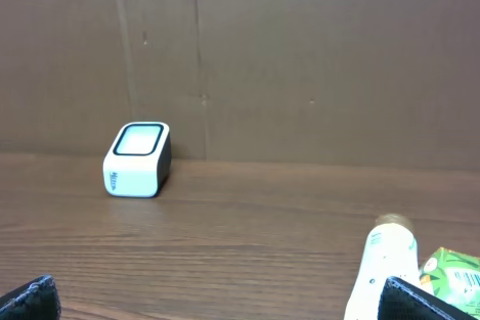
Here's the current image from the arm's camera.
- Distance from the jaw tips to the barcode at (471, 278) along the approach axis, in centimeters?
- 14 cm.
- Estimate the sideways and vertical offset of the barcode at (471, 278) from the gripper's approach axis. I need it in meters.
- 0.21 m to the right, 0.12 m down.
